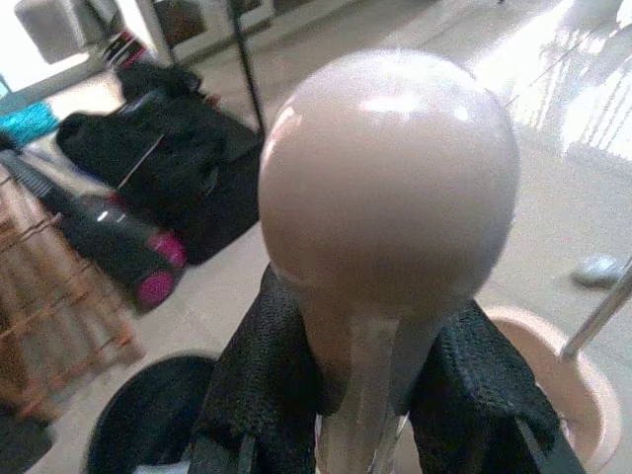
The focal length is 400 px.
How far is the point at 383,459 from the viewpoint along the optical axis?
0.303 ft

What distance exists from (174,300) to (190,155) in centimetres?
36.3

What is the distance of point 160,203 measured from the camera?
0.91 m

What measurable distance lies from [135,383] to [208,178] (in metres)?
0.47

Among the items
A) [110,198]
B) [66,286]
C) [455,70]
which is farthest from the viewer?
[110,198]

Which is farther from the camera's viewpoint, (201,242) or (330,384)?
(201,242)

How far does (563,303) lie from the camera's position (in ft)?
2.86

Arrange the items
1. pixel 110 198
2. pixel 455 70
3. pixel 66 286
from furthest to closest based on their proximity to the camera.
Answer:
1. pixel 110 198
2. pixel 66 286
3. pixel 455 70

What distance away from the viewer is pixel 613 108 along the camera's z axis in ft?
4.16

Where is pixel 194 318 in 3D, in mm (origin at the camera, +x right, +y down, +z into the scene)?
(-301, 193, 968)

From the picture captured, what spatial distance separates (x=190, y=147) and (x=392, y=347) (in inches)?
37.74

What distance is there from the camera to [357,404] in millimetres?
68

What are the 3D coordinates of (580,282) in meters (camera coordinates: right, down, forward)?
(0.576, 0.100, 0.895)

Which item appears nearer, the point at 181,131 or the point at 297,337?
the point at 297,337

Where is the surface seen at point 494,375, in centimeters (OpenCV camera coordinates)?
(2.5, 2.0, 5.8)

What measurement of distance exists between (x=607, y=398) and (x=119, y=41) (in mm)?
1441

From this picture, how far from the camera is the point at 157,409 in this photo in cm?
67.7

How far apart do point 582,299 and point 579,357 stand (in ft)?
1.46

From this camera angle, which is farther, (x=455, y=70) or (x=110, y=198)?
(x=110, y=198)

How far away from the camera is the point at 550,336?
1.730ft

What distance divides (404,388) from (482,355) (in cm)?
1.4

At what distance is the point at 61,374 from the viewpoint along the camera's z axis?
36.11 inches

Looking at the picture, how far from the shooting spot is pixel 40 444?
809 mm
